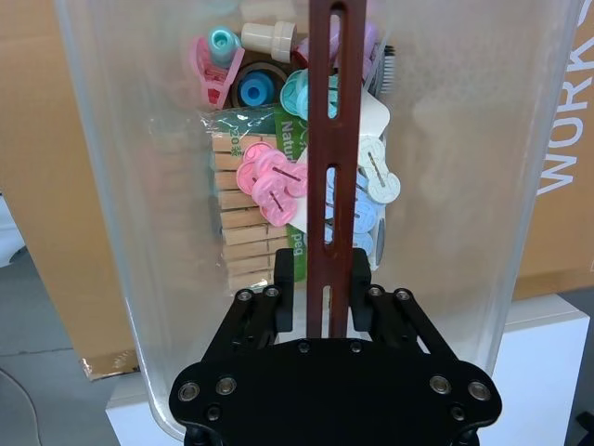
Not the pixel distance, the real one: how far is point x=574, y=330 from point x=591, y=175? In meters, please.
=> 0.16 meters
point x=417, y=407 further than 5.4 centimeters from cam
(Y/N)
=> Y
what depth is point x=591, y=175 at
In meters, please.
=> 0.36 meters
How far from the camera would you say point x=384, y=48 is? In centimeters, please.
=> 28 centimeters
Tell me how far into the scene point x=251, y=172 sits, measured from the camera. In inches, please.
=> 11 inches
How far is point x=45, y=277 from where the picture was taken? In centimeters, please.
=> 33 centimeters
